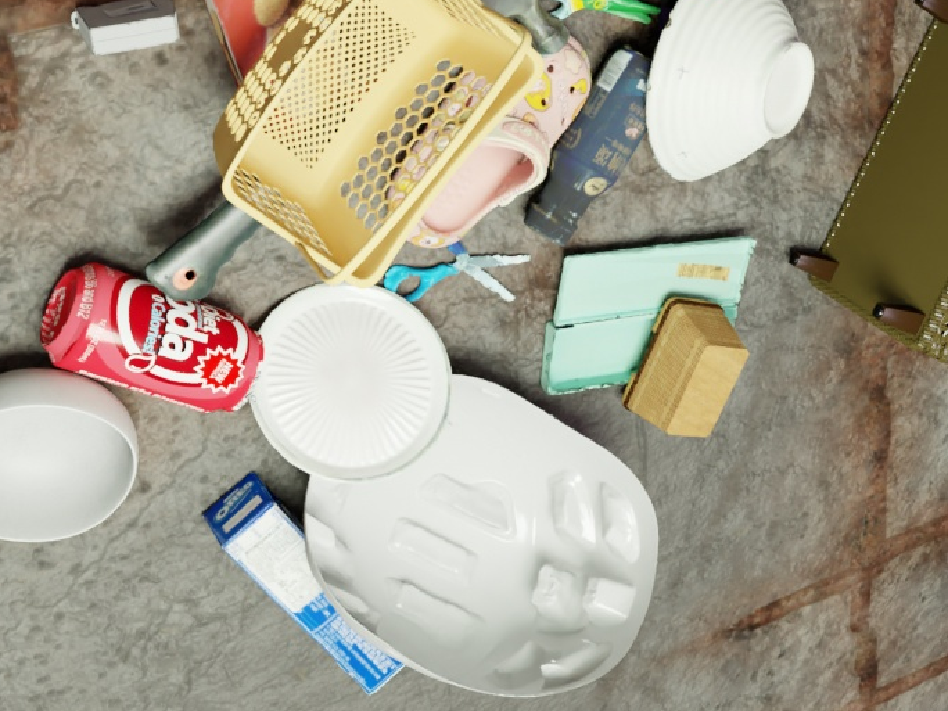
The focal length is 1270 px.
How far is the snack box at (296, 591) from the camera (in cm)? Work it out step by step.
Opposite edges: (224, 493), (380, 688)
Physical size ≈ 20.5 cm
Apparent size = √((380 - 224)² + (688 - 493)²) = 250 px
Depth = focal length × physical size / apparent size = 1270 × 20.5 / 250 = 104.1 cm
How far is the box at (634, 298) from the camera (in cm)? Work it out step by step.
Opposite edges: (543, 388), (754, 240)
Physical size ≈ 22.2 cm
Apparent size = √((754 - 543)² + (388 - 240)²) = 258 px
Depth = focal length × physical size / apparent size = 1270 × 22.2 / 258 = 109.3 cm
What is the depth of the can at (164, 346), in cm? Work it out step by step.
Opposite edges: (45, 302), (253, 381)
Physical size ≈ 15.6 cm
Apparent size = √((253 - 45)² + (381 - 302)²) = 222 px
Depth = focal length × physical size / apparent size = 1270 × 15.6 / 222 = 89.2 cm
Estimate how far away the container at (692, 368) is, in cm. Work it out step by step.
Opposite edges: (718, 306), (660, 429)
Physical size ≈ 11.7 cm
Apparent size = √((718 - 660)² + (429 - 306)²) = 136 px
Depth = focal length × physical size / apparent size = 1270 × 11.7 / 136 = 109.3 cm
